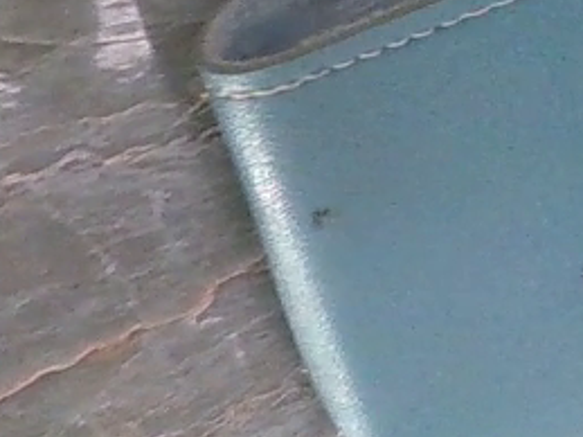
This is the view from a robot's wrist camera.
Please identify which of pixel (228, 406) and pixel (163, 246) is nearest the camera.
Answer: Pixel (163, 246)
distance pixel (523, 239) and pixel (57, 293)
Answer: 6.7 cm
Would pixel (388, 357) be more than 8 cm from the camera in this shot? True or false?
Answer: True
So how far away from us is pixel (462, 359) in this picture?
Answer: 14.1 cm
